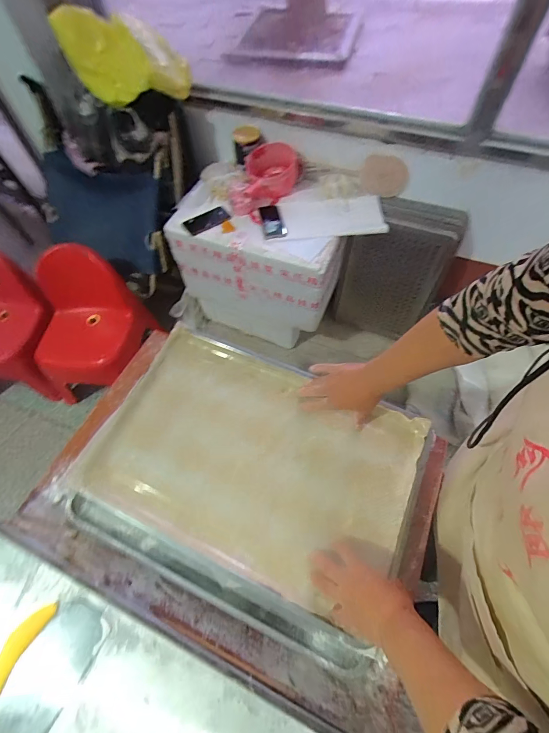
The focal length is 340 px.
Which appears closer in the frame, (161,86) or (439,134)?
(439,134)

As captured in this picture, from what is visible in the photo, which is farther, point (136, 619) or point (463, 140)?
point (463, 140)

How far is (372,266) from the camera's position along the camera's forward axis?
4.340 feet

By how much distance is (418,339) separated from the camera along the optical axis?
1.557ft

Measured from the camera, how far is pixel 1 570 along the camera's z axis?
531 mm

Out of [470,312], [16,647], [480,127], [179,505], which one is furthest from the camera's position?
[480,127]

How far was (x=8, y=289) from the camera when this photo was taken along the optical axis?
1368 mm

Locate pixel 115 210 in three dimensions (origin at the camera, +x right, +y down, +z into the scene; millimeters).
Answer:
(-664, -654, 1420)

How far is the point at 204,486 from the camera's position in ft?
2.107

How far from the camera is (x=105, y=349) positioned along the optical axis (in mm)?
1369

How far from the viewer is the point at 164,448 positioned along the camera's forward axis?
67.0 centimetres

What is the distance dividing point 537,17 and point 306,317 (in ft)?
3.228

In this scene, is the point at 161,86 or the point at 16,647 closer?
the point at 16,647

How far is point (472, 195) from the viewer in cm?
110.7

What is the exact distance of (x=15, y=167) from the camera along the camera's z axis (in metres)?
1.650

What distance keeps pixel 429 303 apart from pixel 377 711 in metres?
1.289

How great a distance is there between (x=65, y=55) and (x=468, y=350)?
1.532 meters

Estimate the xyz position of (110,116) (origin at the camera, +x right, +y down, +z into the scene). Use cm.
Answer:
(-51.4, -78.3, 106.3)

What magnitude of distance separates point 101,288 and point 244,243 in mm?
686

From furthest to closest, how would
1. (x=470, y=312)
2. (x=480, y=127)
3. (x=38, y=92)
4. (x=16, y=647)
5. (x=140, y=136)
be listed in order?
(x=38, y=92), (x=140, y=136), (x=480, y=127), (x=16, y=647), (x=470, y=312)

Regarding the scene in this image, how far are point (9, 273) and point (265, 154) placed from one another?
1087mm

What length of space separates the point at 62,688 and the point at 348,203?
54.33 inches

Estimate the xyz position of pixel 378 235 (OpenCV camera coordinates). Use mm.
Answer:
(361, -456, 1177)
